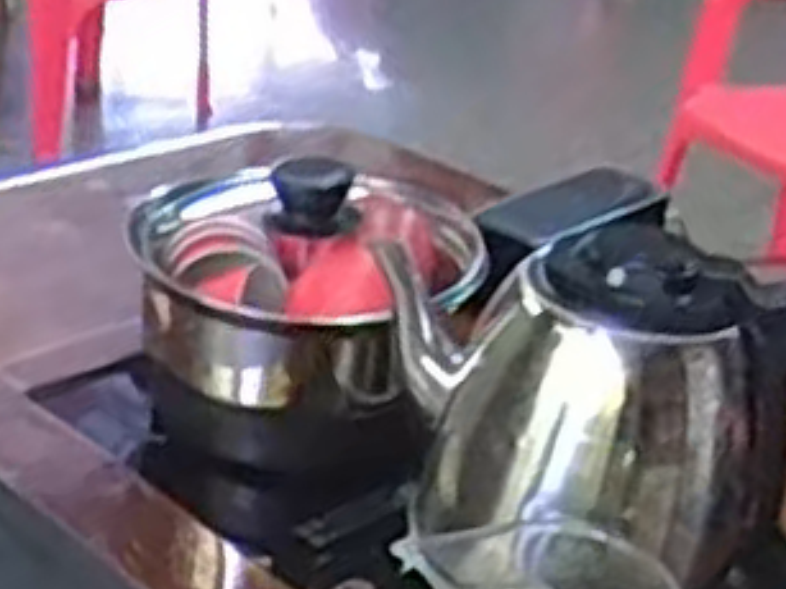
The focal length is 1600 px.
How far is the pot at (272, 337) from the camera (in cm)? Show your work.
Edges: (131, 250), (487, 250)
Actual size ~ 16.4 cm
Size in the image = 487 - 131 = 356 px
Distance = focal length * actual size / size in the image = 1600 * 16.4 / 356 = 73.7 cm
